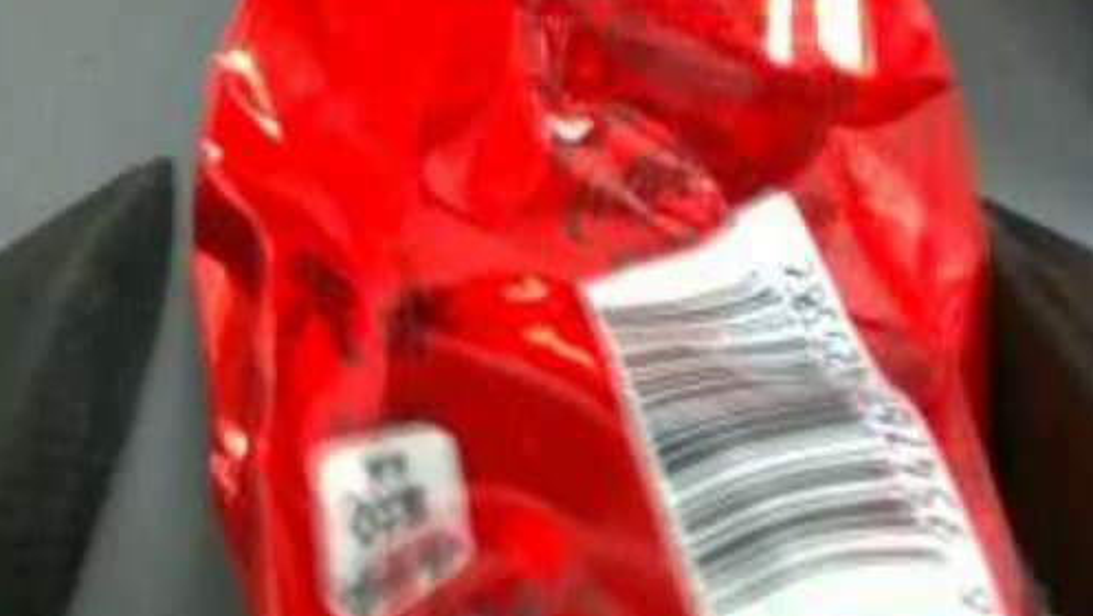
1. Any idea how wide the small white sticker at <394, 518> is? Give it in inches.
0.4 in, roughly.
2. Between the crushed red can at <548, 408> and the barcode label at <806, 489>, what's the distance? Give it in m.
About 0.018 m, straight-line.
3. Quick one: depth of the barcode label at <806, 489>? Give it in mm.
74 mm or so.
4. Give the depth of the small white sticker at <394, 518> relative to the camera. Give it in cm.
Looks like 7.8 cm.
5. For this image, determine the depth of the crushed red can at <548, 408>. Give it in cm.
I'd estimate 7.8 cm.
